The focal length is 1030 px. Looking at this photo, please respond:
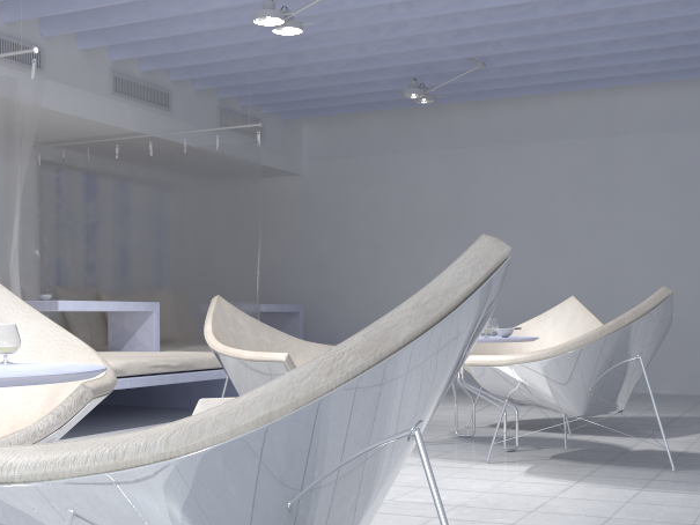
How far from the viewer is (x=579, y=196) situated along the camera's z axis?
872cm

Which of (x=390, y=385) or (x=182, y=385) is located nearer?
(x=390, y=385)

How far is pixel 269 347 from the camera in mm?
5572

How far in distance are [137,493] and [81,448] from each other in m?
0.09

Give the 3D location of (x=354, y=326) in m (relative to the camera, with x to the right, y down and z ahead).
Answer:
(0.04, 0.60, 9.56)

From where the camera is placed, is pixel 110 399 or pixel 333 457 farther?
pixel 110 399

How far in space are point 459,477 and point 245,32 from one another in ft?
12.5

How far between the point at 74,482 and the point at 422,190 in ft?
26.9

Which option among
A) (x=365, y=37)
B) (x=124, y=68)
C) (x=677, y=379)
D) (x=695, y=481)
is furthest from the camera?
(x=677, y=379)

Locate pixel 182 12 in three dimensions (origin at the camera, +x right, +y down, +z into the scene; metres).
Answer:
(-1.00, -1.49, 6.18)

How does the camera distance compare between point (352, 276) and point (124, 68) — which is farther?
point (352, 276)

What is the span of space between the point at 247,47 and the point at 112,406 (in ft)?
8.93

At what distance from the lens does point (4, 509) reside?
1.32 meters

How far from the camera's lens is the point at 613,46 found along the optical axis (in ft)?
23.5

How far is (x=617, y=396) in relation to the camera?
14.3 ft

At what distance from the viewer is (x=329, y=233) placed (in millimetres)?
9721

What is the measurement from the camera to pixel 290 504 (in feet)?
4.43

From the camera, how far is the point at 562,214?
878cm

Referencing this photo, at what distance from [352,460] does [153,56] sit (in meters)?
6.56

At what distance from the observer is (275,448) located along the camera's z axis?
4.19 ft

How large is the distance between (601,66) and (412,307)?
21.6ft

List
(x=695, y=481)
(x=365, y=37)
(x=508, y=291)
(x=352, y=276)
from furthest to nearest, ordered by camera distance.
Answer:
1. (x=352, y=276)
2. (x=508, y=291)
3. (x=365, y=37)
4. (x=695, y=481)

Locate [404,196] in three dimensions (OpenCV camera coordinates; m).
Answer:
(0.50, -0.61, 9.41)
